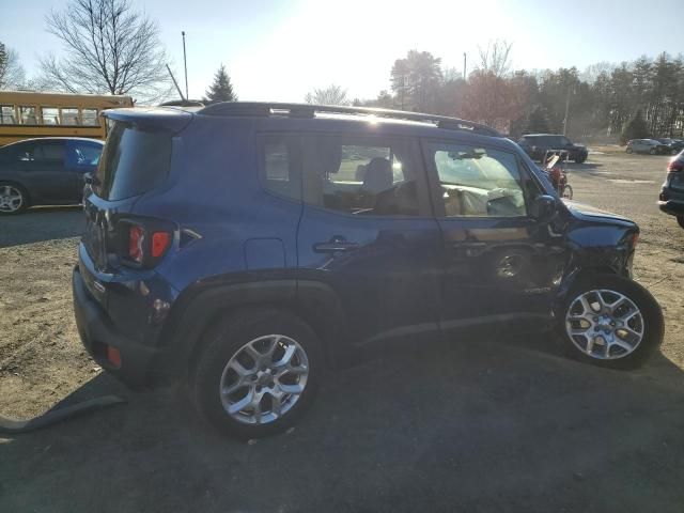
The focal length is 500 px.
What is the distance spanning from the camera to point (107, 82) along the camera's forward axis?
31.8m

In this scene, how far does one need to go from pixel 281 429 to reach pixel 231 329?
72 centimetres

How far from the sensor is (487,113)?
1499 inches

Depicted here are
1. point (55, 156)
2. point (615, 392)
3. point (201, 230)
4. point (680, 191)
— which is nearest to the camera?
point (201, 230)

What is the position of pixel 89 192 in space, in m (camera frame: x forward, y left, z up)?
(3.13, 1.59, 0.40)

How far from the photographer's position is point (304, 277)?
2.70 m

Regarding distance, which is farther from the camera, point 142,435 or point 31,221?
point 31,221

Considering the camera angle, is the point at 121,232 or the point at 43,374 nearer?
the point at 121,232

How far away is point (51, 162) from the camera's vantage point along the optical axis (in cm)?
989

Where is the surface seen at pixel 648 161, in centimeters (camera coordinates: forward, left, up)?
(3316, -2040, 630)

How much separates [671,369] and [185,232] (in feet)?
12.1

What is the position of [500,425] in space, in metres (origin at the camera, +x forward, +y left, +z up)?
(3.04, -0.97, -1.04)

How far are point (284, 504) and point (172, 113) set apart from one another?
6.81 ft

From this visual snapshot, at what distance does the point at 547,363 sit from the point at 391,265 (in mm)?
1745

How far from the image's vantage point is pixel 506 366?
12.6ft

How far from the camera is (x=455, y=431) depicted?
2977mm

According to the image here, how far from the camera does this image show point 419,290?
311 centimetres

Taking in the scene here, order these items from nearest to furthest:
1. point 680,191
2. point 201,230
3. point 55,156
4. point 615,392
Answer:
point 201,230
point 615,392
point 680,191
point 55,156

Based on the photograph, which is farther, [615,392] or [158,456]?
[615,392]

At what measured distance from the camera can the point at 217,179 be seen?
8.43ft

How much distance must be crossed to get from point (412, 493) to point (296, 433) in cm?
79

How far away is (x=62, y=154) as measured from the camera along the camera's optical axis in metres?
10.0

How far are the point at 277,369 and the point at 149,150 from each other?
1371 mm
